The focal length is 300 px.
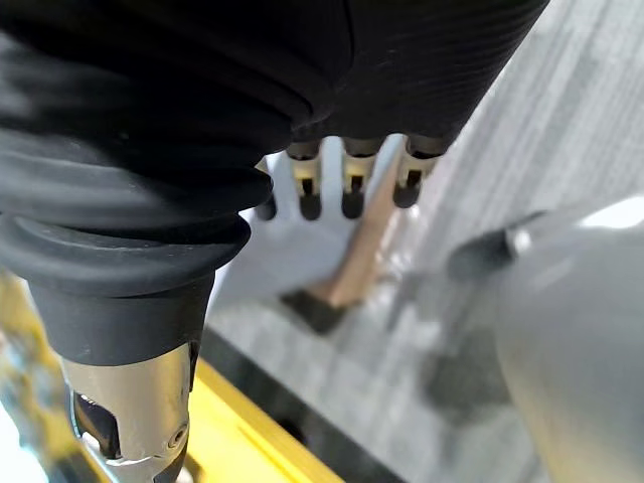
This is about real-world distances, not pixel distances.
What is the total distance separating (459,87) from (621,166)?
62.9 cm

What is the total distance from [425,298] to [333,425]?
0.34m

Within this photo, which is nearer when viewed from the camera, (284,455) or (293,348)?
(284,455)

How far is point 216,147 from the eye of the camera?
5.0cm

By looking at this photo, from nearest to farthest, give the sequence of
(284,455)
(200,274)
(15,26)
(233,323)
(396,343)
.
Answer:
(15,26), (200,274), (284,455), (396,343), (233,323)

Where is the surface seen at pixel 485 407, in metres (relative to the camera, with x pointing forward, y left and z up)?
(0.551, -0.303, -0.273)

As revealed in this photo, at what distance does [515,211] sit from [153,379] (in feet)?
2.03

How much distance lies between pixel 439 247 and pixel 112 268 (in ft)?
1.98

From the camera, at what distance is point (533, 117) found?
1.752 ft

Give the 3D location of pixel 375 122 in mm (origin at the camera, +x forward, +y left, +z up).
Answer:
(78, -15, 34)

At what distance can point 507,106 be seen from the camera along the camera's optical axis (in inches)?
21.69

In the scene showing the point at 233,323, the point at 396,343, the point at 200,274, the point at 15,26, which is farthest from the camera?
the point at 233,323

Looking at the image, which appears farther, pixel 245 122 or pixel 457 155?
pixel 457 155

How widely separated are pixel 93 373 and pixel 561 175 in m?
0.66

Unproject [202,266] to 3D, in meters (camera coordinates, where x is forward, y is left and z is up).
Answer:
(0.060, 0.023, -0.002)

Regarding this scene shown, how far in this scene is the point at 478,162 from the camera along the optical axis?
567 millimetres

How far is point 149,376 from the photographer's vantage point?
2.72 inches

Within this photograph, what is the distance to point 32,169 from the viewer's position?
0.04 metres

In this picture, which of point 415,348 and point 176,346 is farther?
point 415,348

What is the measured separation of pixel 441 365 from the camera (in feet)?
1.91

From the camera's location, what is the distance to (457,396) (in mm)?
571

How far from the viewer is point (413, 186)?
0.14 meters

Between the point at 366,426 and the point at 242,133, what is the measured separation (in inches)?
27.79
